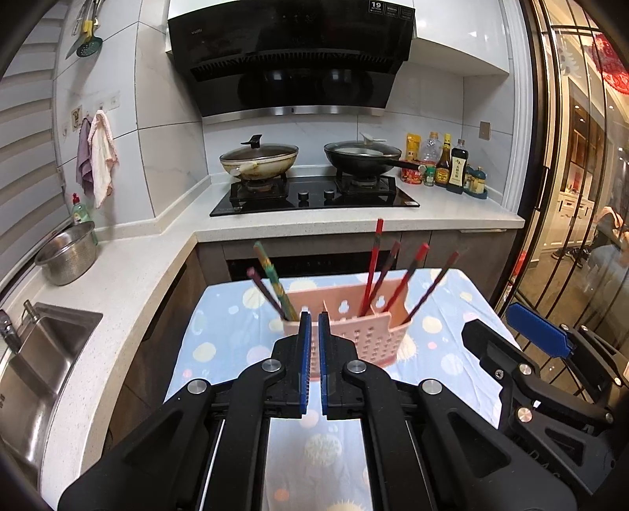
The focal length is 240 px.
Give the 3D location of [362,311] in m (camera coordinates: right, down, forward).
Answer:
(0.071, 0.084, 0.350)

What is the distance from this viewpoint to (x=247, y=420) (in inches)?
2.13

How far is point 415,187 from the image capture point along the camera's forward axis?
1069mm

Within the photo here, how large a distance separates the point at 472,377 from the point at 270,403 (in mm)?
429

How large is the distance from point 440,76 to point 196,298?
1.595 meters

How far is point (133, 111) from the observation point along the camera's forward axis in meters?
0.474

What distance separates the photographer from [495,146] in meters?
0.862

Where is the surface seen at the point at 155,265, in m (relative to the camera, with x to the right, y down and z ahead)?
(-0.417, 0.027, 0.533)

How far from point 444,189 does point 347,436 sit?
45.21 inches

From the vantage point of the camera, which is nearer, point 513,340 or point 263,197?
point 513,340

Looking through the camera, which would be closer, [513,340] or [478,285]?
[513,340]

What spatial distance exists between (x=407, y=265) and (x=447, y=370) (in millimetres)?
541

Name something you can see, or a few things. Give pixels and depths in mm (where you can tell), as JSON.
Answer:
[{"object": "white speckled countertop", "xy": [354, 224], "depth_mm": 735}, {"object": "pink perforated plastic utensil caddy", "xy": [377, 338], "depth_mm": 325}, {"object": "steel colander bowl", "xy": [69, 252]}, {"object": "black glass gas hob", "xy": [315, 197]}, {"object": "cream lidded wok", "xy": [258, 159], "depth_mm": 794}, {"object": "black lidded frying pan", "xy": [362, 157], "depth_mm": 822}]

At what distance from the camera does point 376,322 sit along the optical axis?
29.4 centimetres

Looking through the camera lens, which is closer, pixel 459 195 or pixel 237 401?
pixel 237 401

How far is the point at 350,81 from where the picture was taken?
862mm

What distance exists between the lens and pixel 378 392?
6.6 cm

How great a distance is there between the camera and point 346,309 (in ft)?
1.185
